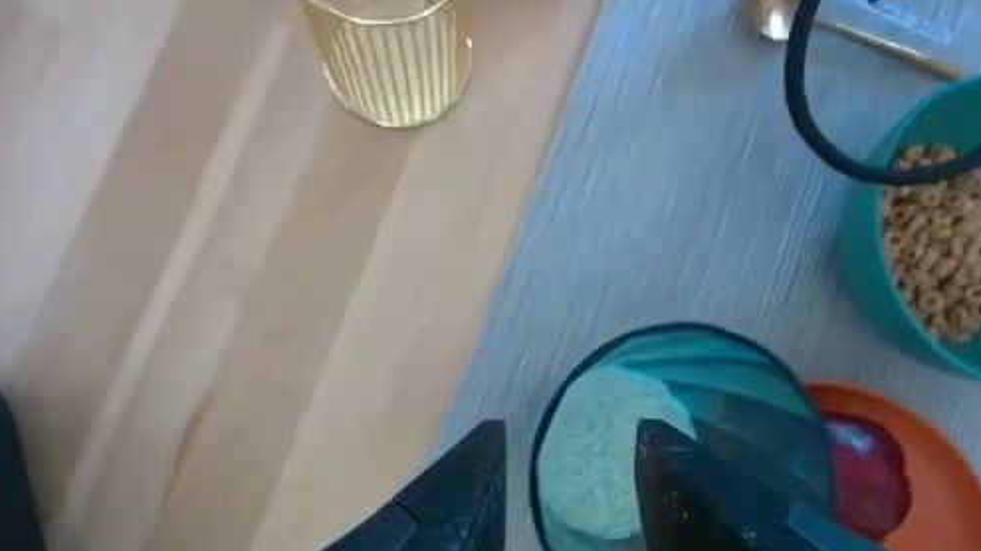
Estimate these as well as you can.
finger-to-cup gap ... 23.7cm
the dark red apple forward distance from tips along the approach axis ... 14.4cm
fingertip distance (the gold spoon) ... 34.5cm
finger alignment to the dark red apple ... right by 15.1cm, down by 10.8cm
